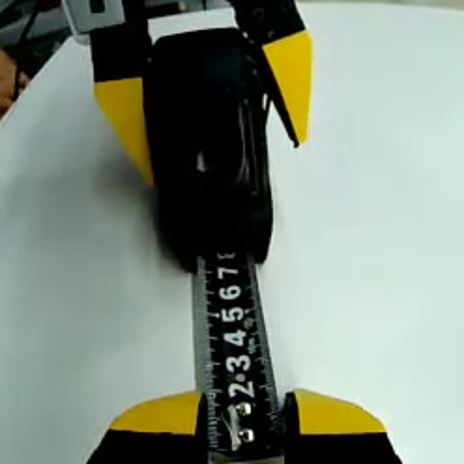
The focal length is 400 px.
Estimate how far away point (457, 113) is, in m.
0.257
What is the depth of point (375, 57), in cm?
33.7
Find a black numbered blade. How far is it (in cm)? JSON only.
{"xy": [236, 380], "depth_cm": 12.2}
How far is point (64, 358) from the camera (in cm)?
14.5
